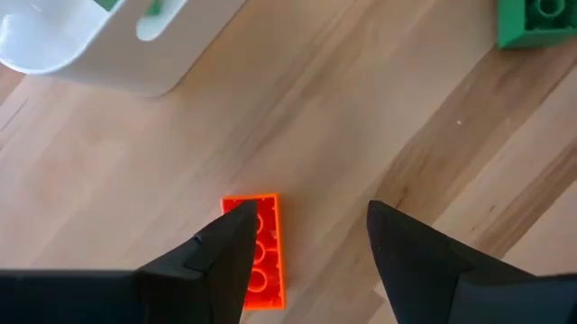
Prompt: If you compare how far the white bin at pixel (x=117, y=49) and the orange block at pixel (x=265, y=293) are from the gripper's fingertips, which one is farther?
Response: the white bin

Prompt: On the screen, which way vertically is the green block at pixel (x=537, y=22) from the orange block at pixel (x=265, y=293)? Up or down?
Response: up

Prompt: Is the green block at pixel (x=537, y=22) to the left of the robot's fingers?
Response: no

